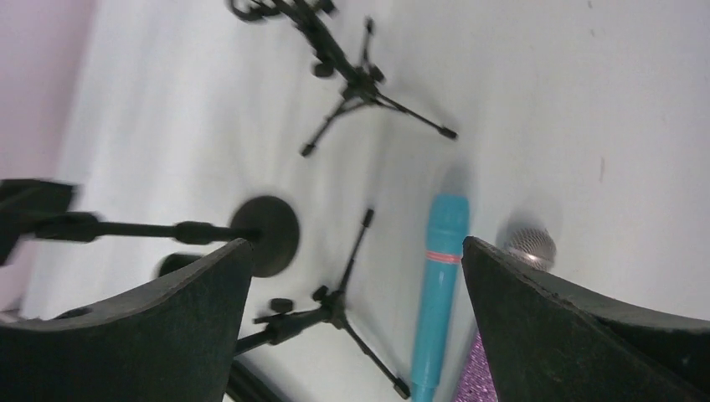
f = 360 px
Which is farther out, point (240, 127) or point (526, 59)?
point (240, 127)
What's the distance to point (47, 121) from the camera position?
around 68.3 cm
Identify whichever of point (543, 65) and point (311, 190) lies farther from the camera.
point (311, 190)
please estimate depth for point (549, 150)
around 38.5 cm
Tell me how far it is between point (543, 65) and point (526, 59).
around 2.1 cm
How far into the scene is point (553, 378), counting from the camera?
around 8.1 cm
Point (553, 378) to point (47, 121), how far?
around 90.0 cm
